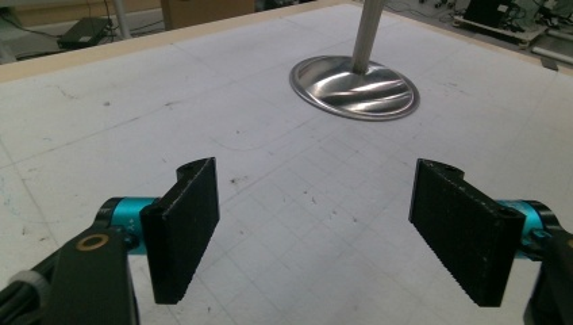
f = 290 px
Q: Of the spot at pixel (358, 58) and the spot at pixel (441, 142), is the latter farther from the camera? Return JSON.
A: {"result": false}
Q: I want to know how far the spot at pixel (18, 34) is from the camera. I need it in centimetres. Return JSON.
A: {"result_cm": 180.7}
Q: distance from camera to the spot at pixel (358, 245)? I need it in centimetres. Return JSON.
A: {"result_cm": 18.4}
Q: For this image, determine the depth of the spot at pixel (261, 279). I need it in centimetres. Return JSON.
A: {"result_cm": 16.2}
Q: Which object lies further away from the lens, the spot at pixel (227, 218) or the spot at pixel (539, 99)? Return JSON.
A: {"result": "spot at pixel (539, 99)"}
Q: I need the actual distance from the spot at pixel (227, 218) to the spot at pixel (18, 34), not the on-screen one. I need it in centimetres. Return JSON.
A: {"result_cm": 243.6}
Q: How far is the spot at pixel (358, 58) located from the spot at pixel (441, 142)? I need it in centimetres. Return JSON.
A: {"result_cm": 12.4}
